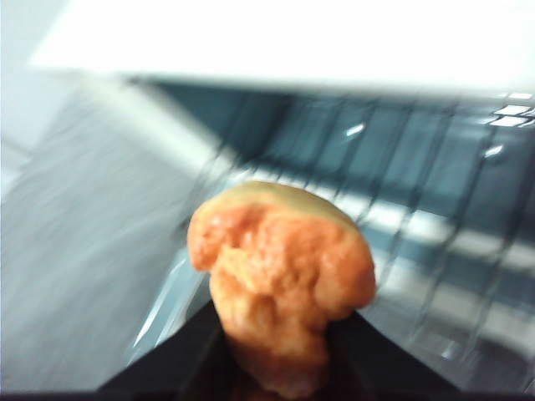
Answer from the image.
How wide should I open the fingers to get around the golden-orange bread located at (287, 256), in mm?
The golden-orange bread located at (287, 256): about 38 millimeters.
